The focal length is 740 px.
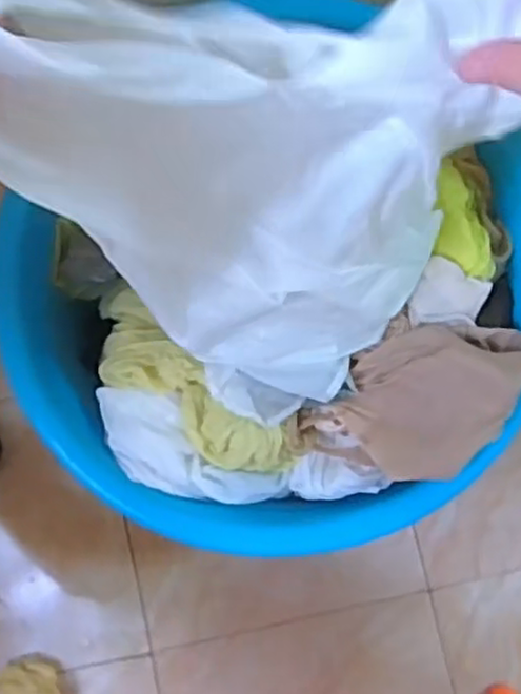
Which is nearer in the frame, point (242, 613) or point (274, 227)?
point (274, 227)

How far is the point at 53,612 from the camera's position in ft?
2.686

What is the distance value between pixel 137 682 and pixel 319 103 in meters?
0.663

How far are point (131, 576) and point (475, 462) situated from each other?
0.391 metres

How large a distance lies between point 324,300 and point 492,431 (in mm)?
182

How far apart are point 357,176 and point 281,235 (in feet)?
0.296

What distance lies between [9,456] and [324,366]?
0.404m

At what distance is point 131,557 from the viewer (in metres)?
0.786

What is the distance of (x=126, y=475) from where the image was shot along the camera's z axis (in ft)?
2.111

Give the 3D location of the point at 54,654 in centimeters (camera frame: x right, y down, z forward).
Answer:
(-22.6, 33.7, 81.2)

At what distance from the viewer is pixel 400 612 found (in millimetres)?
774

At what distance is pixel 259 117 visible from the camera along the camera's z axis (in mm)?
382

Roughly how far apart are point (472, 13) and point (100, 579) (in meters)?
0.662

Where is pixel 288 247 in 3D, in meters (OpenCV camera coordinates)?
(0.020, -0.069, 0.510)

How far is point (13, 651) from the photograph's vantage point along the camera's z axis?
0.803 m

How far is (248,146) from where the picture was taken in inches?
16.64

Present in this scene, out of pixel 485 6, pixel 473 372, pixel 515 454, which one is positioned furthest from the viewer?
pixel 515 454

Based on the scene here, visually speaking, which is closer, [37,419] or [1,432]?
[37,419]

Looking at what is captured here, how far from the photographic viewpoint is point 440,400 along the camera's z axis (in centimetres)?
61.2

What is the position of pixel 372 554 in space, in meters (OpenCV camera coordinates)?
(0.118, 0.219, 0.781)

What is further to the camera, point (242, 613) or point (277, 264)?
point (242, 613)

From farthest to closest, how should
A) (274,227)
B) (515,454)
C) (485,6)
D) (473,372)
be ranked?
(515,454) → (473,372) → (274,227) → (485,6)

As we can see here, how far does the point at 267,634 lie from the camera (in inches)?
30.65
